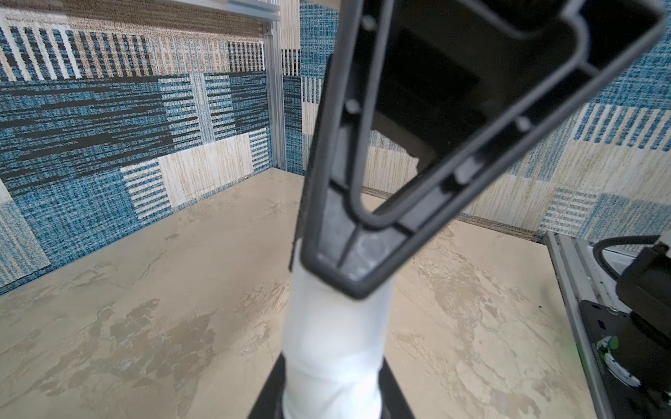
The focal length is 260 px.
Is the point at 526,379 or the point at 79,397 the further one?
the point at 526,379

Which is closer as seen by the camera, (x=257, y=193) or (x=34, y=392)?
(x=34, y=392)

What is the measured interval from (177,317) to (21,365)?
0.497ft

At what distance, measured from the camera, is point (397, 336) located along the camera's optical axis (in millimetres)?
339

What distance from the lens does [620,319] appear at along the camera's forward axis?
0.372 m

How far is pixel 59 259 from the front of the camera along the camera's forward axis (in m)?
0.436

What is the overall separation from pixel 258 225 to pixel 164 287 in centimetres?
19.5

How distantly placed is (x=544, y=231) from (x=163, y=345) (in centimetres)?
72.5

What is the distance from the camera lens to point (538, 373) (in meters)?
0.310

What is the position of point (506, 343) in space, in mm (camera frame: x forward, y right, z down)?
(340, 219, 162)

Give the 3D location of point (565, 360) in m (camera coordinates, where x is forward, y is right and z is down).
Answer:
(0.325, 0.281, 0.173)

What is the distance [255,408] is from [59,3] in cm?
58.3

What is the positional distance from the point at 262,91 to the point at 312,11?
0.231 metres

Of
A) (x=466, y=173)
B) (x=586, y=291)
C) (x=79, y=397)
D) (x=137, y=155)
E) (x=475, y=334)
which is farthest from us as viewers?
(x=137, y=155)

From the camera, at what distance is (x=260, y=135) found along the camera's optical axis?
77.6 cm

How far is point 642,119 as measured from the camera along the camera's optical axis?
17.51 inches

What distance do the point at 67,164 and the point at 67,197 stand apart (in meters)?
0.052

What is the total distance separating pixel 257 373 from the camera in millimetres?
291

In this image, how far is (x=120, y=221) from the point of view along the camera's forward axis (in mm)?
505

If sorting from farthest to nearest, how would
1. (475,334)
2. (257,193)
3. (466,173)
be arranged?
(257,193)
(475,334)
(466,173)

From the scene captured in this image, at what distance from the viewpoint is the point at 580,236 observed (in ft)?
1.820

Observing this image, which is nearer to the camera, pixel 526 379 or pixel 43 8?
pixel 526 379

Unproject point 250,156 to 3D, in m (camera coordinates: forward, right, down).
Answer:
(0.760, -0.249, -0.144)
